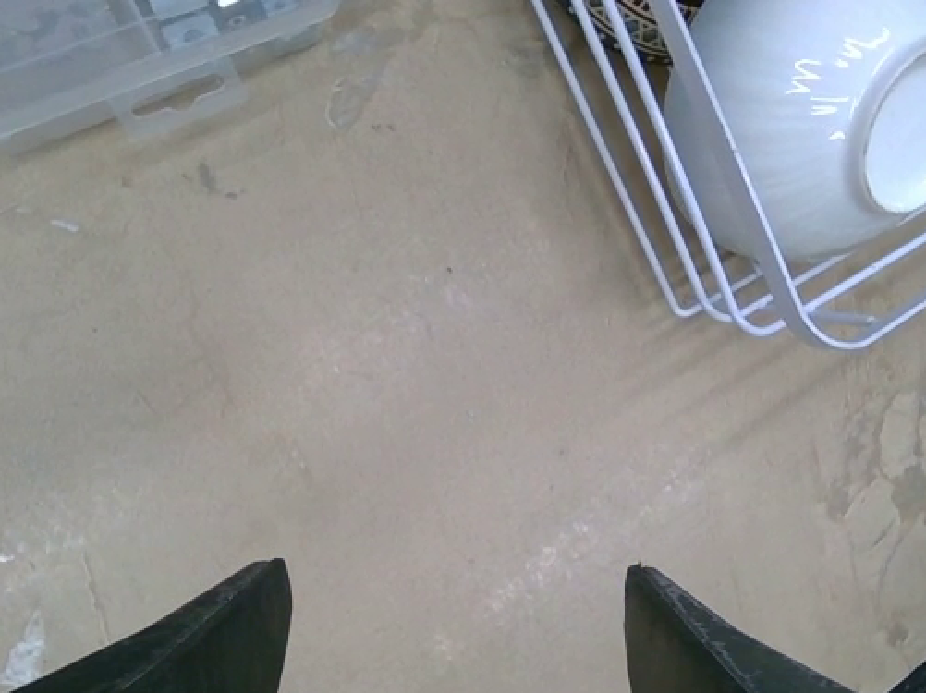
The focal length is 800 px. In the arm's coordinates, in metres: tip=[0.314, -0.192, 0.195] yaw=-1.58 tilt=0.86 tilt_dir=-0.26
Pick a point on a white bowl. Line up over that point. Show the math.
White bowl: pixel (845, 78)
Where the gripper would land: (351, 498)
Error right in the picture ≈ 0.148 m
Error up in the picture ≈ 0.143 m
Picture right, in the arm's axes = (cos(yaw), sin(yaw)) = (cos(-1.58), sin(-1.58)) = (-0.009, -1.000)
Picture up, in the arm's axes = (-sin(yaw), cos(yaw)) = (1.000, -0.009)
Move = error right * picture right + error up * picture up = 0.148 * (-0.009, -1.000) + 0.143 * (1.000, -0.009) = (0.142, -0.149) m
New position = tip + move = (0.314, -0.192) + (0.142, -0.149) = (0.456, -0.341) m
Length of the move = sqrt(0.142^2 + (-0.149)^2) = 0.206 m
Lined up before moving (within 0.02 m)? 0.206 >= 0.02, so no
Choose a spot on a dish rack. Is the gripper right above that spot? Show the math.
Dish rack: pixel (786, 300)
Where the gripper would land: (351, 498)
Error right in the picture ≈ 0.125 m
Error up in the picture ≈ 0.069 m
Picture right, in the arm's axes = (cos(yaw), sin(yaw)) = (cos(-1.58), sin(-1.58)) = (-0.009, -1.000)
Picture up, in the arm's axes = (-sin(yaw), cos(yaw)) = (1.000, -0.009)
Move = error right * picture right + error up * picture up = 0.125 * (-0.009, -1.000) + 0.069 * (1.000, -0.009) = (0.068, -0.126) m
New position = tip + move = (0.314, -0.192) + (0.068, -0.126) = (0.382, -0.318) m
Length of the move = sqrt(0.068^2 + (-0.126)^2) = 0.143 m
Lined up (within 0.02 m)? 0.143 >= 0.02, so no
